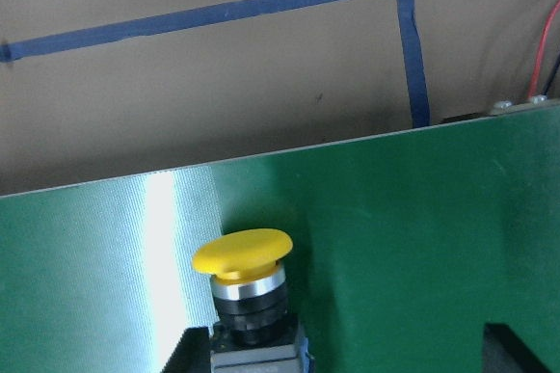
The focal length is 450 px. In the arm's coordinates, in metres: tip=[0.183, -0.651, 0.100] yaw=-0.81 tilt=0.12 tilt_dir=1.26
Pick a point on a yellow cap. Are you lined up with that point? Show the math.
Yellow cap: at (243, 256)
Going straight down, the gripper lands at: (342, 307)
Offset right in the picture ~ -0.036 m
Offset up in the picture ~ 0.027 m
Picture right, in the arm's axes = (cos(yaw), sin(yaw)) = (cos(-0.81), sin(-0.81)) = (0.689, -0.724)
Picture up, in the arm's axes = (-sin(yaw), cos(yaw)) = (0.724, 0.689)
Move = offset right * picture right + offset up * picture up = -0.036 * (0.689, -0.724) + 0.027 * (0.724, 0.689) = (-0.005, 0.045) m
New position = tip + move = (0.183, -0.651) + (-0.005, 0.045) = (0.178, -0.606) m
Length of the move = sqrt((-0.005)**2 + 0.045**2) = 0.045 m
Lined up (within 0.02 m)? 0.045 >= 0.02, so no
